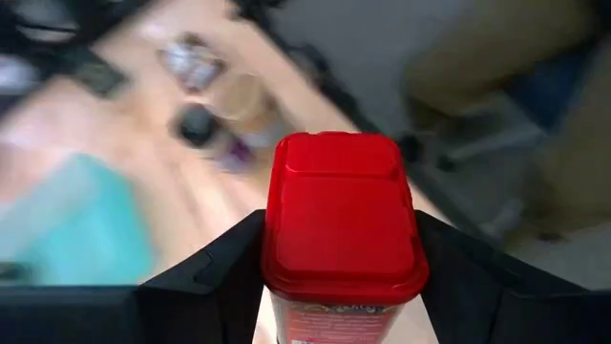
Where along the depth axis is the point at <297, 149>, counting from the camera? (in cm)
The point at <297, 149> sits about 10.6 cm away.
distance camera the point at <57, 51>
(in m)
It's roughly 0.615 m from the lens.
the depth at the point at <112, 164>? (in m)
Somewhere near 0.489 m.
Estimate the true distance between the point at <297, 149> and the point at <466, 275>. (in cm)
Close to 6.2 cm.
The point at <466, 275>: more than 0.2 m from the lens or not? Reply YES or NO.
NO
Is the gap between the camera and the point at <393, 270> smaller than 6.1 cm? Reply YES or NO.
NO
